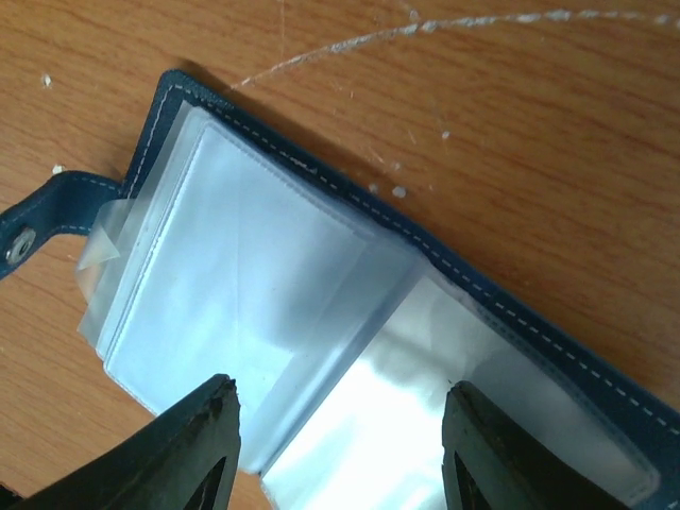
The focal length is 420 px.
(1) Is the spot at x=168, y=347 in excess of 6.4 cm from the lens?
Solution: yes
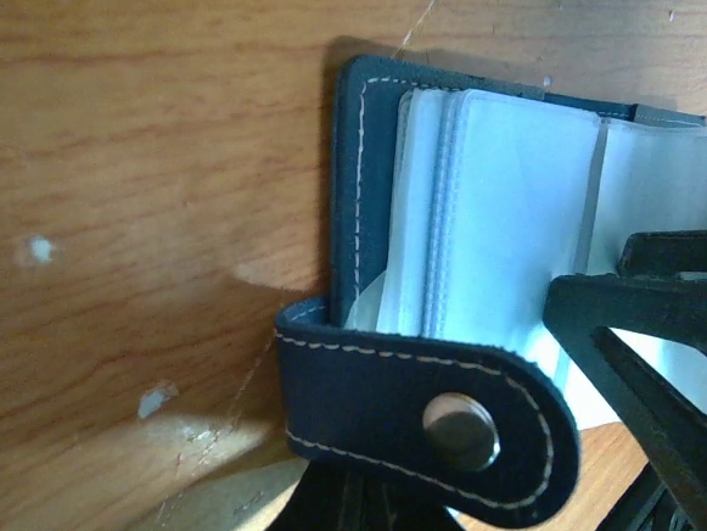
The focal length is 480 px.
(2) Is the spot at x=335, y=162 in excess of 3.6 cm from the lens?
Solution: yes
